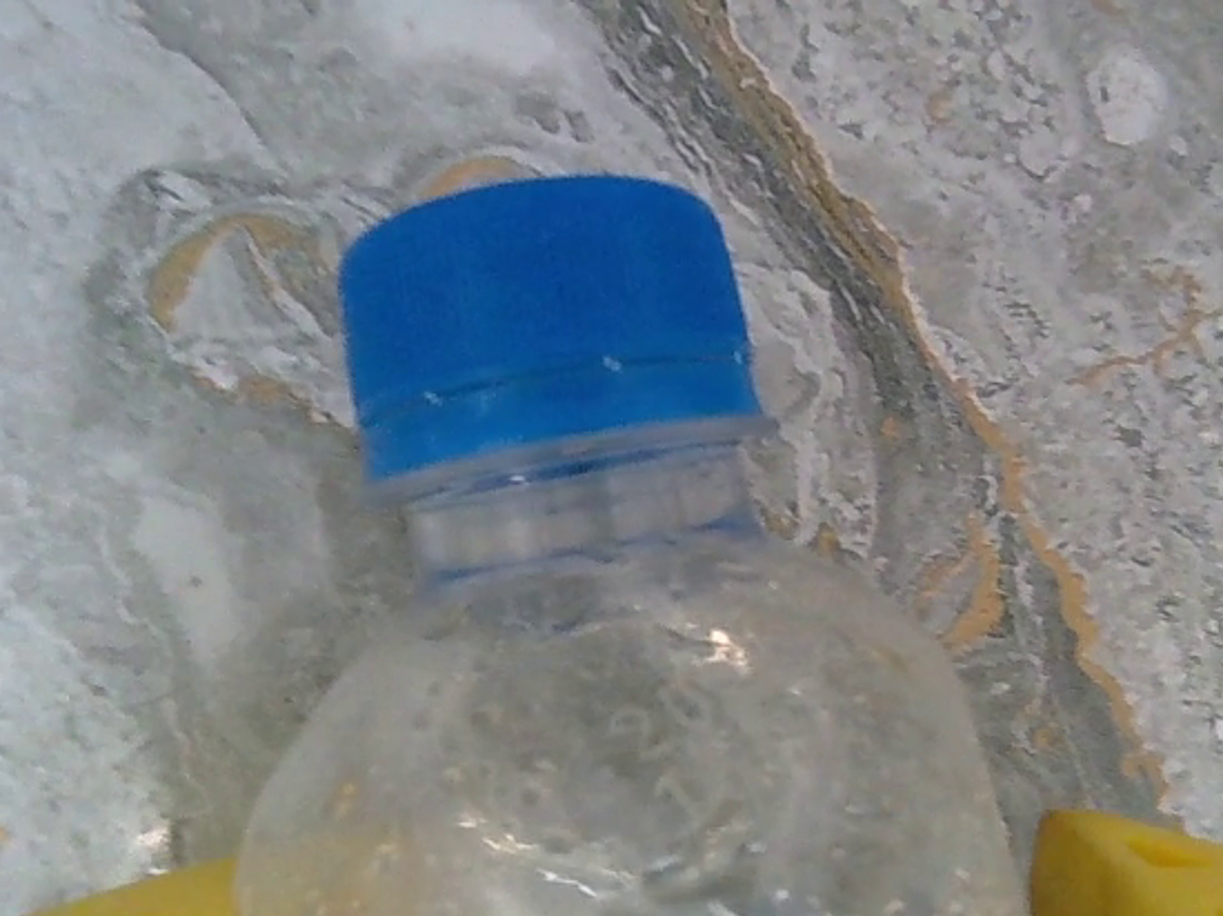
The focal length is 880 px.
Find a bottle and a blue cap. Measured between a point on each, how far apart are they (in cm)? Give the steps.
Bottle: at (641, 801), depth ~ 6.4 cm
Blue cap: at (543, 310), depth ~ 6.7 cm
Offset in the image plane ~ 3.8 cm
Depth offset = 6.7 - 6.4 = 0.3 cm
Distance = sqrt(offset in the image plane**2 + depth offset**2) = sqrt(3.8**2 + 0.3**2) = 3.8 cm
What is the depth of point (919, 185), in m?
0.10
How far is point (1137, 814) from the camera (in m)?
0.11
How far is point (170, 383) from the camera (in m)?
0.08
